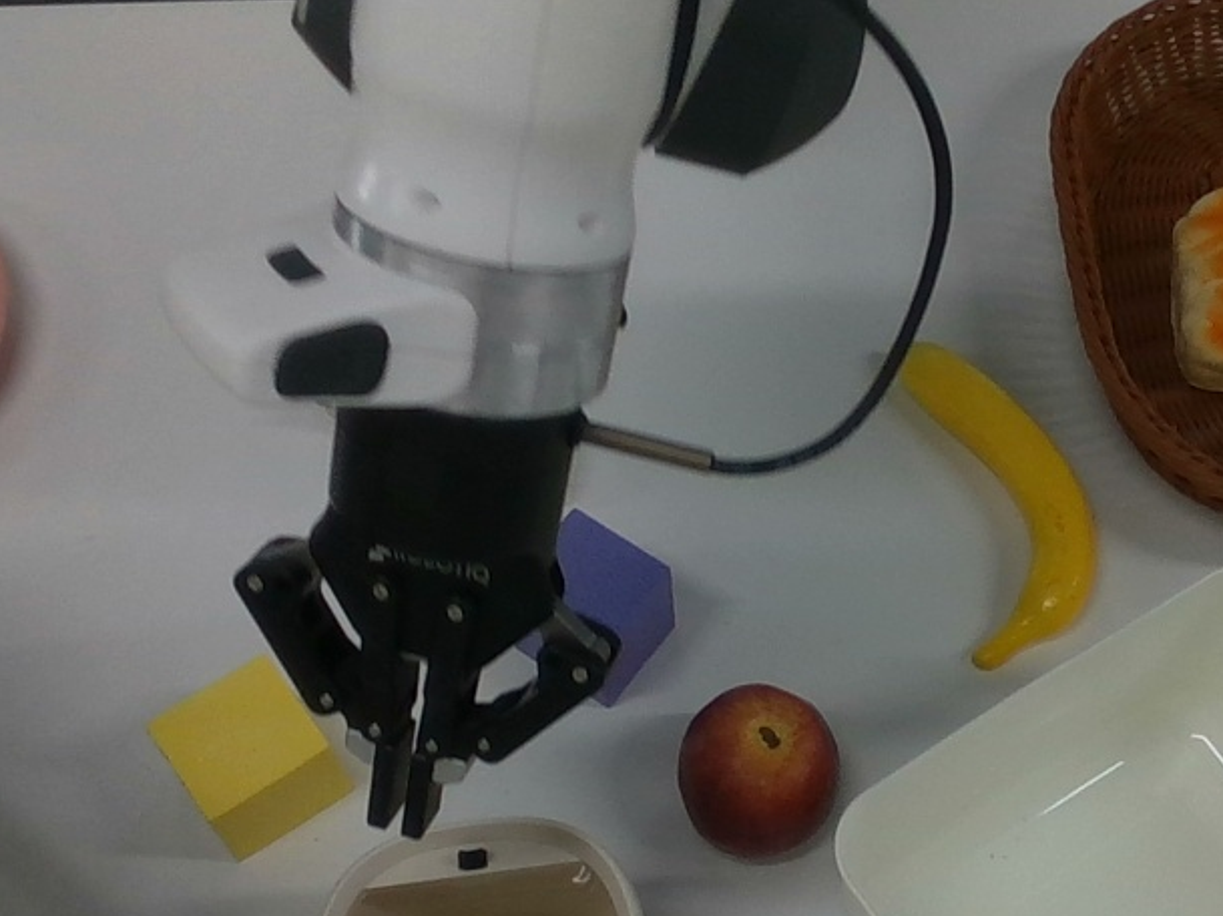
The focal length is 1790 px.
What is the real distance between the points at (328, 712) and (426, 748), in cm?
3.6
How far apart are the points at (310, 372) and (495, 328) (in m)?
0.053
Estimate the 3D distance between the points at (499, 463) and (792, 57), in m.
0.160
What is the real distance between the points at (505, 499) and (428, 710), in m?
0.097
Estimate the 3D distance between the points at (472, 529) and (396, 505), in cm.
2.4
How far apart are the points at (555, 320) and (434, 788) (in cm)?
19.4
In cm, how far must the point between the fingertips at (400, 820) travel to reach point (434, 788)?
2.7
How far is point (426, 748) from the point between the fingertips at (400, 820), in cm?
4.6
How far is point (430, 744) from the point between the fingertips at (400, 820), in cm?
4.9
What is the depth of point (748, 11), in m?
0.556
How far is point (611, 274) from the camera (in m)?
0.519
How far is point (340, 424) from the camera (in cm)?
55.1
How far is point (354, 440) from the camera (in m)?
0.545
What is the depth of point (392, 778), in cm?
63.4
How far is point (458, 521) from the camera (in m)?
0.543
